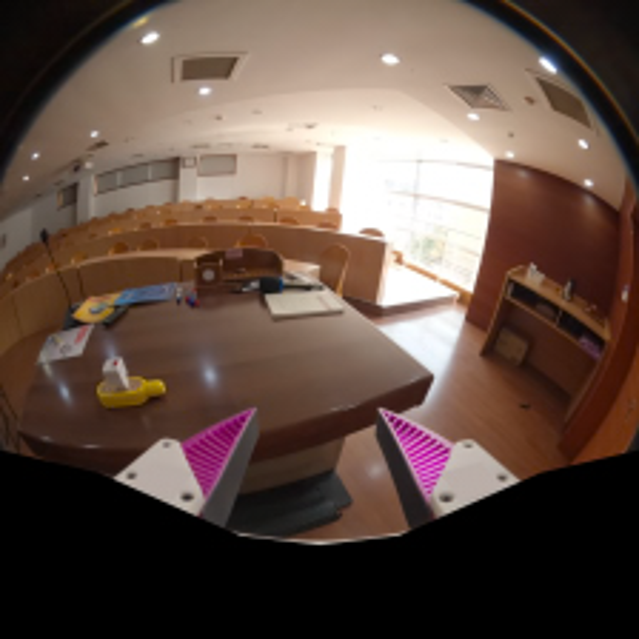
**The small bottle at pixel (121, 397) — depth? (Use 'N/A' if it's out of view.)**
Roughly 0.37 m.

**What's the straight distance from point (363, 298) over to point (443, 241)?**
Roughly 2.48 m.

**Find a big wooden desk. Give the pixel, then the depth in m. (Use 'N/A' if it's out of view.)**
(272, 366), 0.59 m

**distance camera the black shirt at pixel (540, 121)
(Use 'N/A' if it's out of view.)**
N/A

